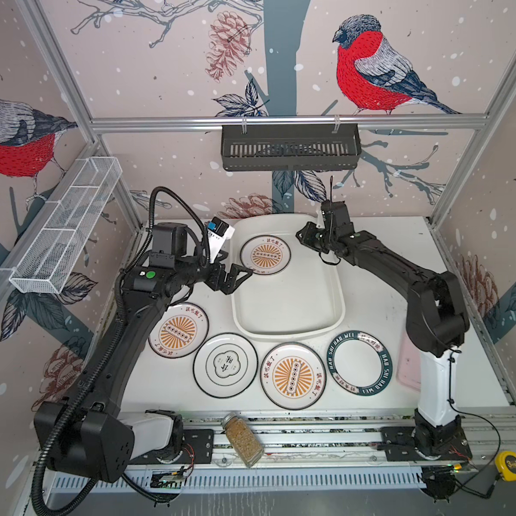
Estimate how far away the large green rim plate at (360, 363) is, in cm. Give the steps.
True size ≈ 17.9 cm
Edges: (327, 363), (392, 363)
Size in pixels = 392 - 327 = 65 px
Focal length ≈ 310 px
Distance = focal length × true size / size in pixels = 310 × 17.9 / 65 = 85.4 cm
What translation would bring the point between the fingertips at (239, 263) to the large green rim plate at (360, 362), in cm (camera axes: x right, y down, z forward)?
32.5, 28.2, 11.4
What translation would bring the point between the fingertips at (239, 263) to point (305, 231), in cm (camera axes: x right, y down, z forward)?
17.2, -8.2, 10.8
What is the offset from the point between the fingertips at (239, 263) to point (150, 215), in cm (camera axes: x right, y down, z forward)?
-14.8, -9.7, -17.7
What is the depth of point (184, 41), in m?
0.813
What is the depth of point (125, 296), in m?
0.508
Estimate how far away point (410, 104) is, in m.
0.935
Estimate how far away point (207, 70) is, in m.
0.865
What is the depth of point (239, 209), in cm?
123.6
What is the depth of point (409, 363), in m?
0.851
